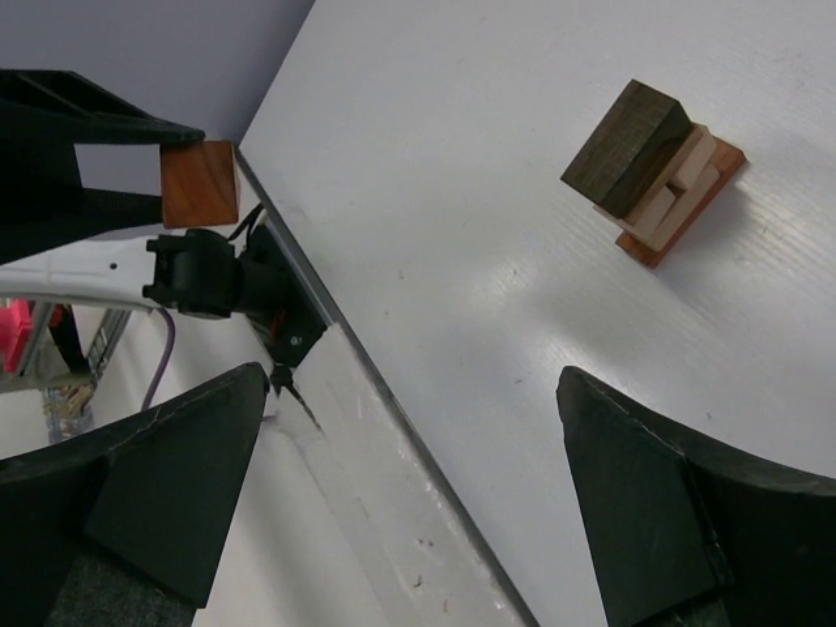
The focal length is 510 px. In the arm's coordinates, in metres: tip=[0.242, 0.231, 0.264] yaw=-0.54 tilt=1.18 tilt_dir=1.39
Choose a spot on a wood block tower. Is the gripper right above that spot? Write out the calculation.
Wood block tower: at (651, 169)
Where the gripper would land: (666, 388)
Offset right in the picture ~ 0.028 m, after correcting for the viewing angle (in raw pixels, the point is left of the landing spot)
Offset up in the picture ~ 0.111 m
Picture right, in the arm's axes = (cos(yaw), sin(yaw)) = (cos(-0.54), sin(-0.54)) = (0.858, -0.514)
Picture up, in the arm's axes = (-sin(yaw), cos(yaw)) = (0.514, 0.858)
Move = offset right * picture right + offset up * picture up = 0.028 * (0.858, -0.514) + 0.111 * (0.514, 0.858) = (0.081, 0.081) m
New position = tip + move = (0.242, 0.231) + (0.081, 0.081) = (0.323, 0.312) m
Length of the move = sqrt(0.081**2 + 0.081**2) = 0.115 m
Lined up (within 0.02 m)? 0.115 >= 0.02, so no
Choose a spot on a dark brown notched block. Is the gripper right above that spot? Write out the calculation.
Dark brown notched block: at (645, 127)
Where the gripper would land: (666, 388)
Offset right in the picture ~ 0.034 m, after correcting for the viewing angle (in raw pixels, the point is left of the landing spot)
Offset up in the picture ~ 0.123 m
Picture right, in the arm's axes = (cos(yaw), sin(yaw)) = (cos(-0.54), sin(-0.54)) = (0.858, -0.514)
Picture up, in the arm's axes = (-sin(yaw), cos(yaw)) = (0.514, 0.858)
Move = offset right * picture right + offset up * picture up = 0.034 * (0.858, -0.514) + 0.123 * (0.514, 0.858) = (0.092, 0.088) m
New position = tip + move = (0.242, 0.231) + (0.092, 0.088) = (0.334, 0.319) m
Length of the move = sqrt(0.092**2 + 0.088**2) = 0.127 m
Lined up (within 0.02 m)? 0.127 >= 0.02, so no
